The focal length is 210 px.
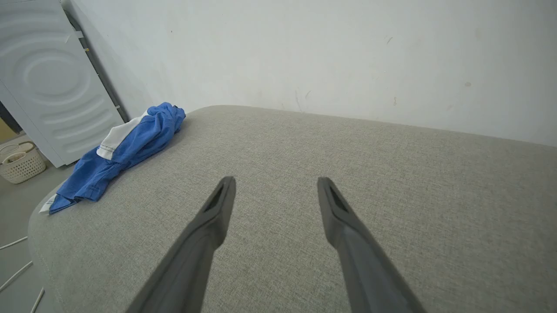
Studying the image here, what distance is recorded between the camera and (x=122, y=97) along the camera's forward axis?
4.815 feet

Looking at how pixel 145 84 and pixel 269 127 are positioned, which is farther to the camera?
pixel 145 84

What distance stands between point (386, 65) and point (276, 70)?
0.294m

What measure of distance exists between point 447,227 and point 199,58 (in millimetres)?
861

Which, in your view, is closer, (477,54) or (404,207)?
(404,207)

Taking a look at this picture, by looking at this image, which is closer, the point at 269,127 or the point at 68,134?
the point at 269,127

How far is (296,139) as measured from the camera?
34.9cm

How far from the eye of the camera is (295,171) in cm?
27.7

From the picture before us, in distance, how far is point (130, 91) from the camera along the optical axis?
131.7cm

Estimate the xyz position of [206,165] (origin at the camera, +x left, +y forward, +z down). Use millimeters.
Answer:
(106, 323, 16)

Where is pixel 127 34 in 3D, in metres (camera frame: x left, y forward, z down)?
(0.701, 0.988, -0.569)

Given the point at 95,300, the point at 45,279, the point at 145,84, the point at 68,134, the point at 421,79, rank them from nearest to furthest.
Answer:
the point at 95,300, the point at 45,279, the point at 421,79, the point at 145,84, the point at 68,134

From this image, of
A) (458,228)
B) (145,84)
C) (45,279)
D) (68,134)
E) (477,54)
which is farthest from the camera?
(68,134)

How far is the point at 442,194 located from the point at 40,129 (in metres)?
1.831

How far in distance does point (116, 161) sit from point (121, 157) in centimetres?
1.0

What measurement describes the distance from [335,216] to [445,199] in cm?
19.1

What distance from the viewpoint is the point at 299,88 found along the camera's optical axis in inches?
24.21

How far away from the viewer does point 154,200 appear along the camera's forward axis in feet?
0.931

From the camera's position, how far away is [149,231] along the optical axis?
24.5cm

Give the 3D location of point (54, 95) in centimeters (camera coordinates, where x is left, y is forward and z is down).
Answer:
(129.3, 119.5, -34.5)

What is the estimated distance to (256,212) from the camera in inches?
9.12

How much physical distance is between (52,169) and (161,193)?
1717 millimetres

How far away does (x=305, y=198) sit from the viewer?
0.235 m
